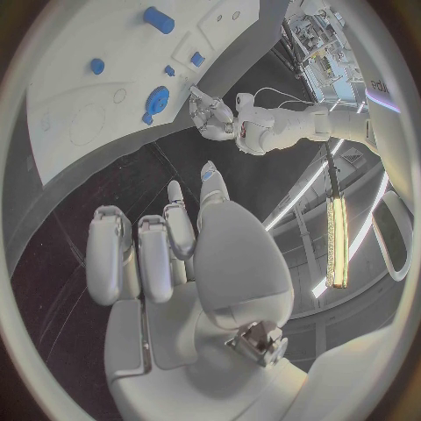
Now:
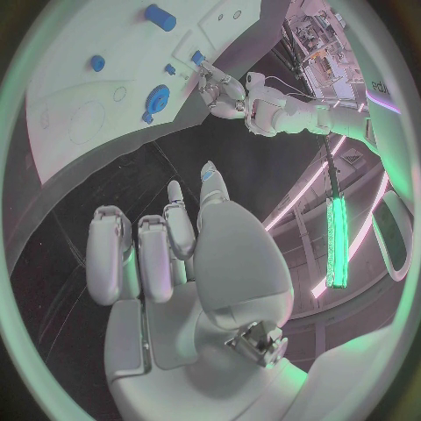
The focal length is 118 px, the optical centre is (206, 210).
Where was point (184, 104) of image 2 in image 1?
[184, 105]
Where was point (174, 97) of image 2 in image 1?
[173, 98]
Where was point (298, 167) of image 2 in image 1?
[298, 167]
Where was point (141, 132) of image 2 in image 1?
[141, 132]
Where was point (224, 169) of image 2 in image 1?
[223, 169]
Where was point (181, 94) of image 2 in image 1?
[181, 95]
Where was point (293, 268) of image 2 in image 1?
[293, 268]
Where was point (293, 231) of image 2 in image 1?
[293, 231]
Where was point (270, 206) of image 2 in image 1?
[270, 206]
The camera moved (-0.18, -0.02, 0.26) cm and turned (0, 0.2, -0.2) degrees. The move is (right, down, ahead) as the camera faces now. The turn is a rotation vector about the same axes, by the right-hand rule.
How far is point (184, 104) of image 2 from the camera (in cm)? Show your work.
Match in image 1: (184, 105)
Lens distortion: too large to triangulate
Depth by eye ≈ 35.2 cm
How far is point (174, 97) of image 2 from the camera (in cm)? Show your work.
Match in image 1: (173, 98)
Lens distortion: too large to triangulate
Depth by eye ≈ 26.7 cm
